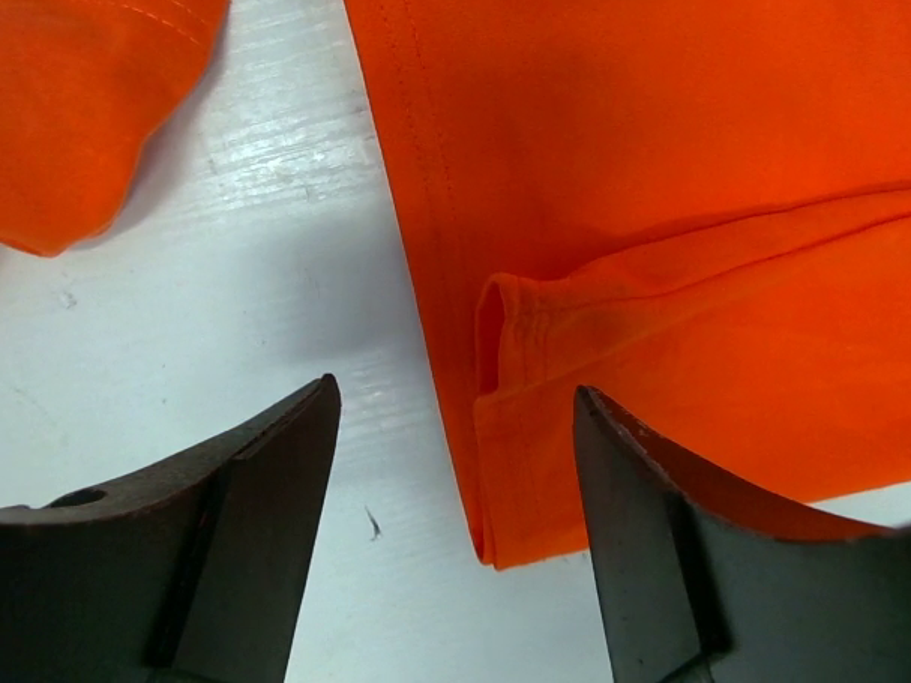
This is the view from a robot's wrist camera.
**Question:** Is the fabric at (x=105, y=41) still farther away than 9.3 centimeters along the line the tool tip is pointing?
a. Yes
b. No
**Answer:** b. No

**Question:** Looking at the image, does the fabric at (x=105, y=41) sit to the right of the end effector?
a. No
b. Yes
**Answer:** a. No

